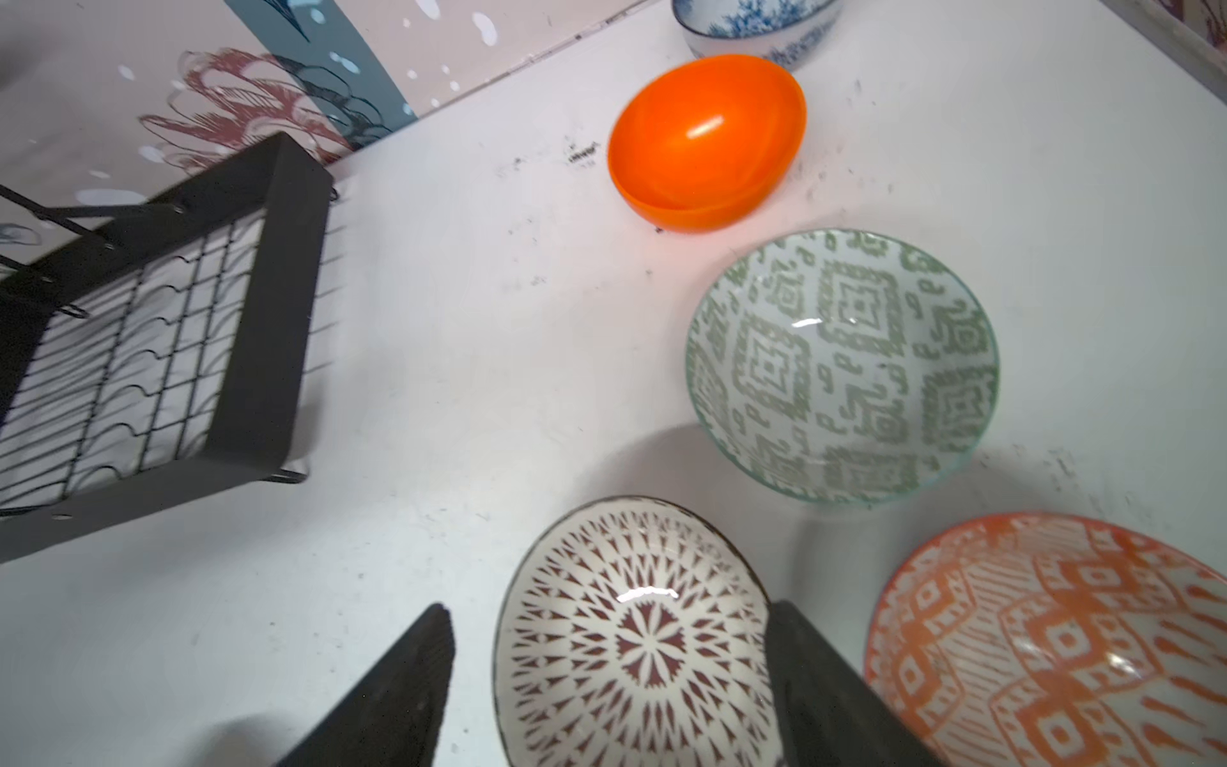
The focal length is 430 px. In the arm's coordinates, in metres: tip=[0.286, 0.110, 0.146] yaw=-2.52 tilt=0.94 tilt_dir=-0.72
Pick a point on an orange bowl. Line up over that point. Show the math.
Orange bowl: pixel (705, 142)
Going straight down, the gripper lands at: (691, 609)
Offset right in the image ~ 0.031 m
Offset up in the image ~ 0.255 m
Image right, in the arm's axes = (cos(yaw), sin(yaw)) = (cos(-2.52), sin(-2.52)) = (-0.813, -0.582)
Image up, in the arm's axes = (-sin(yaw), cos(yaw)) = (0.582, -0.813)
Move = offset right * image right + offset up * image up = 0.031 * (-0.813, -0.582) + 0.255 * (0.582, -0.813) = (0.123, -0.225) m
Goal = tip + move = (0.286, 0.110) + (0.123, -0.225) = (0.409, -0.115) m
Distance to move = sqrt(0.123**2 + (-0.225)**2) = 0.256 m
Lined up to begin with (within 0.02 m)? 0.256 >= 0.02, so no
